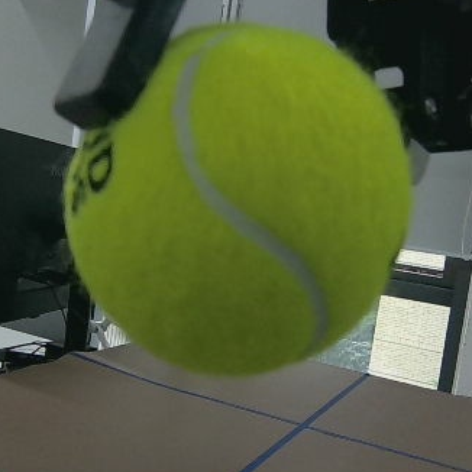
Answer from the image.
What's the yellow tennis ball at x=238, y=212's width?
Answer: Approximately 6.4 centimeters.
What's the depth to the yellow tennis ball at x=238, y=212?
Answer: Approximately 11.0 centimeters.
